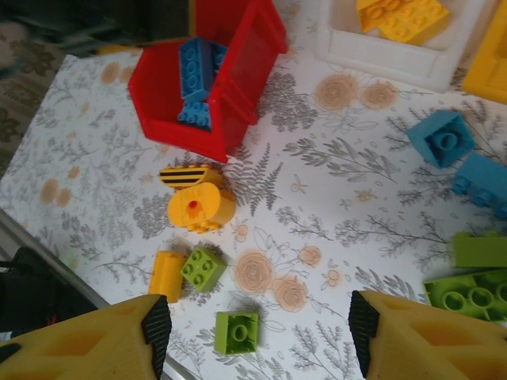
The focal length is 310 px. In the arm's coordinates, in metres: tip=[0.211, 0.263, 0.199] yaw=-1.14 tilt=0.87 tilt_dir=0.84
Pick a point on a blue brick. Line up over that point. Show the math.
Blue brick: at (442, 138)
Where the gripper would land: (354, 300)
Offset right in the picture ≈ 0.083 m
Offset up in the picture ≈ 0.116 m
Picture right, in the arm's axes = (cos(yaw), sin(yaw)) = (cos(-1.14), sin(-1.14)) = (0.418, -0.909)
Picture up, in the arm's axes = (-sin(yaw), cos(yaw)) = (0.909, 0.418)
Move = offset right · picture right + offset up · picture up = 0.083 · (0.418, -0.909) + 0.116 · (0.909, 0.418) = (0.140, -0.027) m
Goal = tip + move = (0.211, 0.263) + (0.140, -0.027) = (0.351, 0.236) m
Distance to move = √(0.140² + (-0.027)²) = 0.143 m
Lined up to begin with (within 0.02 m)? 0.143 ≥ 0.02, so no
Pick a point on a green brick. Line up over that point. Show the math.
Green brick: at (236, 328)
Where the gripper would land: (354, 300)
Offset right in the picture ≈ -0.096 m
Offset up in the picture ≈ -0.021 m
Picture right, in the arm's axes = (cos(yaw), sin(yaw)) = (cos(-1.14), sin(-1.14)) = (0.418, -0.909)
Picture up, in the arm's axes = (-sin(yaw), cos(yaw)) = (0.909, 0.418)
Move = offset right · picture right + offset up · picture up = -0.096 · (0.418, -0.909) + (-0.021) · (0.909, 0.418) = (-0.059, 0.078) m
Goal = tip + move = (0.211, 0.263) + (-0.059, 0.078) = (0.152, 0.341) m
Distance to move = √((-0.059)² + 0.078²) = 0.098 m
Lined up to begin with (within 0.02 m)? 0.098 ≥ 0.02, so no
